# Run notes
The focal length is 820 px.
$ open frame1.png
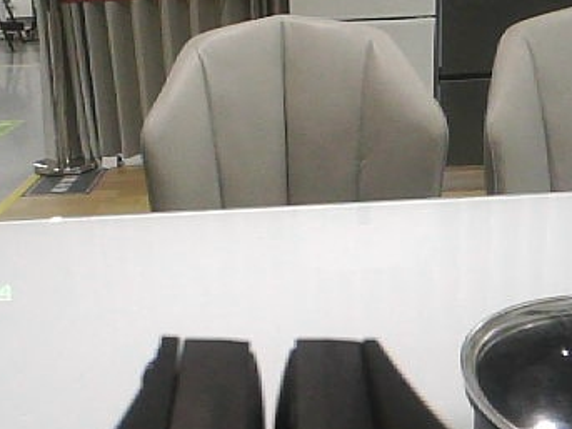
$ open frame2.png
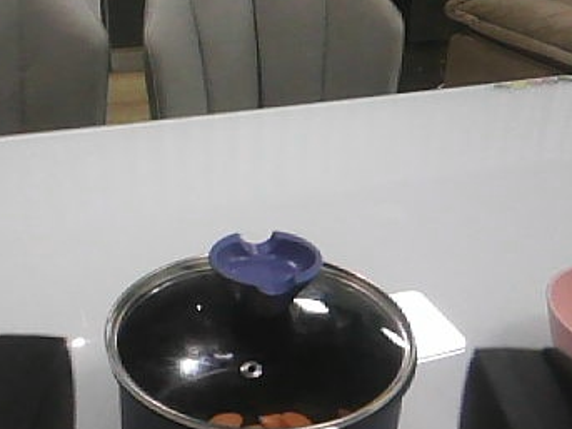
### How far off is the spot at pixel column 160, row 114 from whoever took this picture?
134.1 cm

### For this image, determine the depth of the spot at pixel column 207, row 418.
41.1 cm

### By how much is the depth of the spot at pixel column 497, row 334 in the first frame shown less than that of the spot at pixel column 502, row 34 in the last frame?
146.2 cm

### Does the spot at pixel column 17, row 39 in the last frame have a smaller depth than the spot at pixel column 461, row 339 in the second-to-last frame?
nope

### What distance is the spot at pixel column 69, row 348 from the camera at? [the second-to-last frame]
60.0 cm

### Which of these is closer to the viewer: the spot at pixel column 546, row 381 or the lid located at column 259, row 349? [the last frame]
the spot at pixel column 546, row 381

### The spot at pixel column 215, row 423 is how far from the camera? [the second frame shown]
39.5 cm

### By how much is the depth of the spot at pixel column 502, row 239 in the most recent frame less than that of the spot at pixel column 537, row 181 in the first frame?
54.3 cm

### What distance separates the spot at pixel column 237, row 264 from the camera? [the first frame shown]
75.0 cm

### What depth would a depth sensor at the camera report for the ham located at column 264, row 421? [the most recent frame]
40.1 cm

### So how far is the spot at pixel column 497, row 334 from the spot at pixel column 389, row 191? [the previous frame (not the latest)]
90.9 cm

